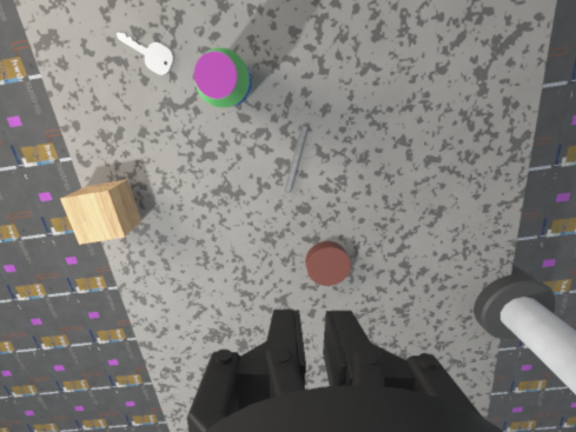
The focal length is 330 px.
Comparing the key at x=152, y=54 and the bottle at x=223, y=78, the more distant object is the key.
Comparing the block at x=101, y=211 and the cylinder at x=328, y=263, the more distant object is the cylinder.
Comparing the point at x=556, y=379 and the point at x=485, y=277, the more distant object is the point at x=556, y=379.
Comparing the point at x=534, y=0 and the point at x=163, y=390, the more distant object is the point at x=163, y=390.
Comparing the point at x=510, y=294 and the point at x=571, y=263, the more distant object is the point at x=571, y=263.
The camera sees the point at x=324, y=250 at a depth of 39 centimetres.
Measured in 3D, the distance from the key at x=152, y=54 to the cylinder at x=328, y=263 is 29 centimetres.
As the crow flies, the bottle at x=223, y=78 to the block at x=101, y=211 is 20 centimetres.
